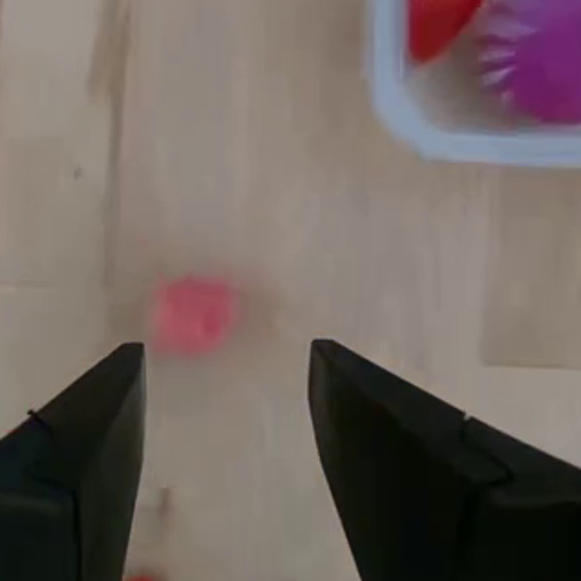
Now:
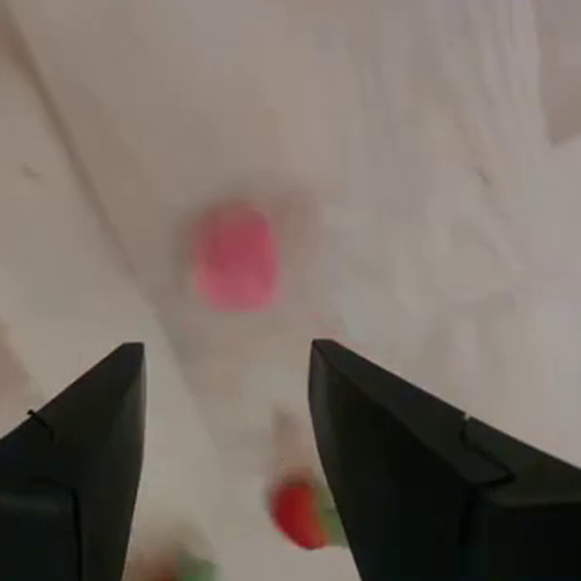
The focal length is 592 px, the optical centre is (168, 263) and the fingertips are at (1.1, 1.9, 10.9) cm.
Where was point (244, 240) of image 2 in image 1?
[204, 293]
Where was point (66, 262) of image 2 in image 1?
[65, 255]
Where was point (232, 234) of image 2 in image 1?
[197, 287]
